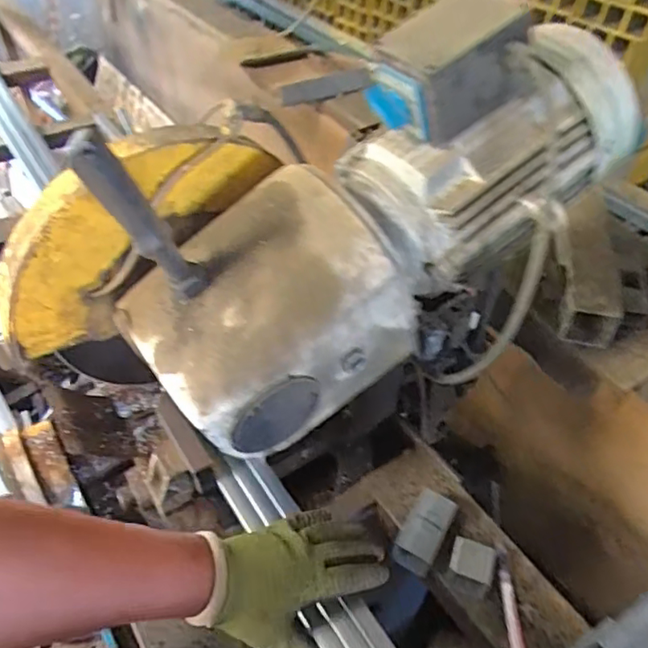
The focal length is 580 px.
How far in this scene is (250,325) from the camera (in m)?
0.493

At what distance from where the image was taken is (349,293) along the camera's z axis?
1.677ft

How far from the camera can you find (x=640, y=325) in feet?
3.179

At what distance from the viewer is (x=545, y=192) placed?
1.982 feet

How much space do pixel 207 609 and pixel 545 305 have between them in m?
0.733

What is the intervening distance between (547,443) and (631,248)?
45.7 cm

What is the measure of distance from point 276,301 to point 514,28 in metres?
0.326

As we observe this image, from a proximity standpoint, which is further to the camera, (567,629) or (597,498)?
(597,498)

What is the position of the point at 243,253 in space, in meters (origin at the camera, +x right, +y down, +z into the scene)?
(-0.072, -0.063, 0.522)

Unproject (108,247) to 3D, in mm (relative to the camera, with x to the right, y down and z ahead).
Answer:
(-212, -75, 572)

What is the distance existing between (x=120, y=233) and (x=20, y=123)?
733mm

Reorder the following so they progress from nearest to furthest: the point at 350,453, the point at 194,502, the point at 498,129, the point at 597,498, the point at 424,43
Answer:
1. the point at 498,129
2. the point at 424,43
3. the point at 194,502
4. the point at 350,453
5. the point at 597,498

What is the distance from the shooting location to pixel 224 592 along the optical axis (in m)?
0.509

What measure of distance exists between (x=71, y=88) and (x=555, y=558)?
155.6 cm

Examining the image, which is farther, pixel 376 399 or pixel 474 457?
pixel 474 457

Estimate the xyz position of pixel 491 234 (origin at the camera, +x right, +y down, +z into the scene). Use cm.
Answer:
(16.8, -9.0, 58.5)

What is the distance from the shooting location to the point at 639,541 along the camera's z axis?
1239 millimetres

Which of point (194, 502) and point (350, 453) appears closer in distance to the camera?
point (194, 502)

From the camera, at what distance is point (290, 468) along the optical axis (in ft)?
2.904

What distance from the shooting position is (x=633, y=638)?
49.3 centimetres

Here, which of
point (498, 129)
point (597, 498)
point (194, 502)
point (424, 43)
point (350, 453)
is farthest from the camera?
point (597, 498)

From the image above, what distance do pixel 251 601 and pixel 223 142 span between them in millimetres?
433

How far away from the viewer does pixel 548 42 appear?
550 mm
